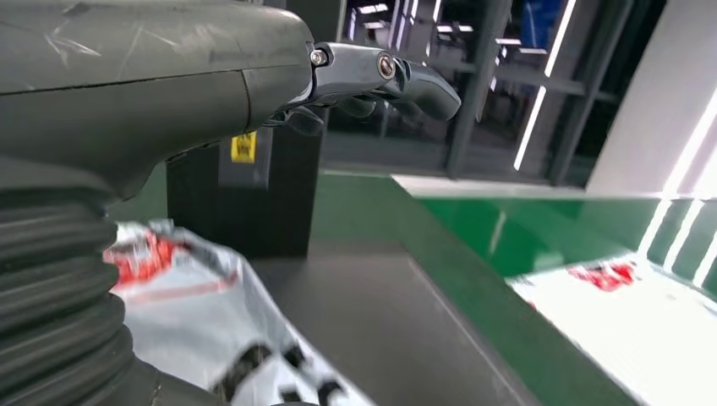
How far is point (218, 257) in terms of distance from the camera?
0.349m

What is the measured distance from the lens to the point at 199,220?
374 mm

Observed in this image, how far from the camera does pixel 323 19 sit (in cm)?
33.0
